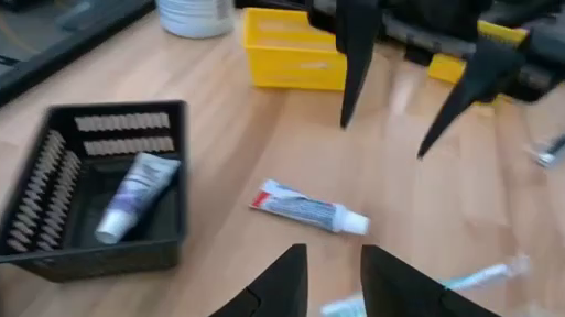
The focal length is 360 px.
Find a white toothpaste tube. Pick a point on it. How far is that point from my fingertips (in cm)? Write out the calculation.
Where the fingertips would meet: at (336, 264), depth ≈ 11.0 cm
White toothpaste tube: at (310, 209), depth ≈ 29.7 cm
Forward = object depth - fingertip depth = 29.7 - 11.0 = 18.7 cm
Right of the fingertips ≈ -0.5 cm
Down from the fingertips ≈ -1.2 cm
Total distance = √(forward² + right² + down²) = √(18.7² + (-0.5)² + (-1.2)²) = 18.7 cm
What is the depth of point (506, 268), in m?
0.297
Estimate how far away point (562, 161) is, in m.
0.408
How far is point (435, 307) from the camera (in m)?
0.066
